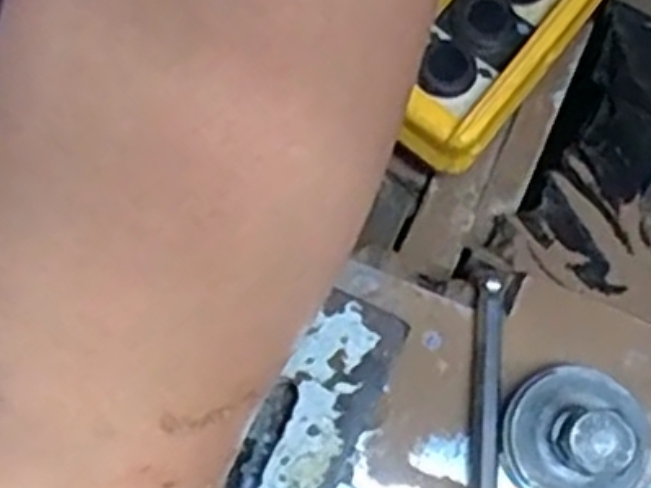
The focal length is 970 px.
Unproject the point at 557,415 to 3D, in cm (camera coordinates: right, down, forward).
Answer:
(9.1, 6.7, 38.0)

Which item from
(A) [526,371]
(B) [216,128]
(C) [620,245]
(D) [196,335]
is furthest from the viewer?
(C) [620,245]

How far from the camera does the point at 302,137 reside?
172 millimetres

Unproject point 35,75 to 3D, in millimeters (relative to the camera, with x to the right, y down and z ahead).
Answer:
(-52, -30, 176)

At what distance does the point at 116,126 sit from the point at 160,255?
0.083 feet

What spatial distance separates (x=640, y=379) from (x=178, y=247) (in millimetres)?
286

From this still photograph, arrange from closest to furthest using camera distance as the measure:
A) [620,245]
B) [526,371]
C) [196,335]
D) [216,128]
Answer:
[216,128] < [196,335] < [526,371] < [620,245]

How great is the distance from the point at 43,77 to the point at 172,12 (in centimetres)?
3.0

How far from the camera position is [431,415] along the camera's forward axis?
0.41 metres

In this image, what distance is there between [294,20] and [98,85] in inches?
1.48

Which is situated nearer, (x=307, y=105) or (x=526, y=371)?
(x=307, y=105)

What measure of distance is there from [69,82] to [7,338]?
0.06 meters

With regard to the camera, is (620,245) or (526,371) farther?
(620,245)

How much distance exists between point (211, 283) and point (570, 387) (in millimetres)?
235

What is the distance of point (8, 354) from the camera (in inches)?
7.73

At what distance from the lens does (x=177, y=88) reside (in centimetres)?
16.6

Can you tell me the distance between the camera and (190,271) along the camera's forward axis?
183 mm

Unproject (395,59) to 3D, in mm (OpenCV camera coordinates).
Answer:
(13, -35, 181)

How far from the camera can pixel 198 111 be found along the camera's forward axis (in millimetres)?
167

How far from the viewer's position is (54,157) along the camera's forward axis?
17.8cm

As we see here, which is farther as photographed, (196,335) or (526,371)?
(526,371)

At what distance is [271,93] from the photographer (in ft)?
0.54

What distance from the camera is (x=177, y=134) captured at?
0.17 m
